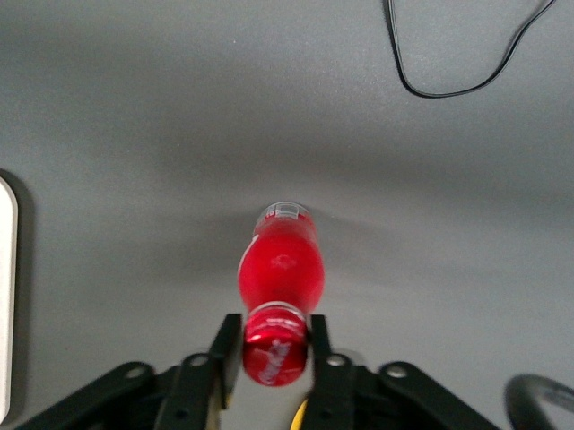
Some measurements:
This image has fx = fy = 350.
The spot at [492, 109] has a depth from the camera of 29 centimetres.
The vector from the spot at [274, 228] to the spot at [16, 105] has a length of 24 centimetres.
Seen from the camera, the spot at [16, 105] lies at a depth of 28 centimetres.
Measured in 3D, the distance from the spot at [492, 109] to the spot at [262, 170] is 20 centimetres.
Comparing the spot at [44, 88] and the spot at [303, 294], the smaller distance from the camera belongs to the spot at [303, 294].
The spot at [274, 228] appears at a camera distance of 21 centimetres.
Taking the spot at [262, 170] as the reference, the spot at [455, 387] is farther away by 6 centimetres.
